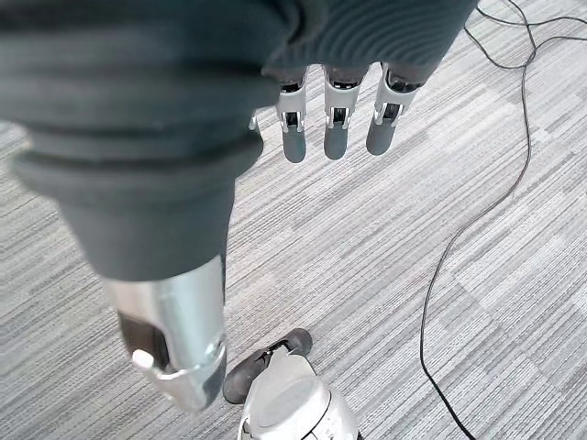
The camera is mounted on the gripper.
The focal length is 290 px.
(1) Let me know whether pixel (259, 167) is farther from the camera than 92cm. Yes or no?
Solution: No.
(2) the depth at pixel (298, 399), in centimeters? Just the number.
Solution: 27.1
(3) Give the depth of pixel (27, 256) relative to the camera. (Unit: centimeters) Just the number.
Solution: 59.8
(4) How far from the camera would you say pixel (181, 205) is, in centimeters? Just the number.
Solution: 6.3
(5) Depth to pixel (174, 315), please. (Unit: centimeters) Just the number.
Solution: 7.5
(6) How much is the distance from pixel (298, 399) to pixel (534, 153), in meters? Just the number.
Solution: 0.787
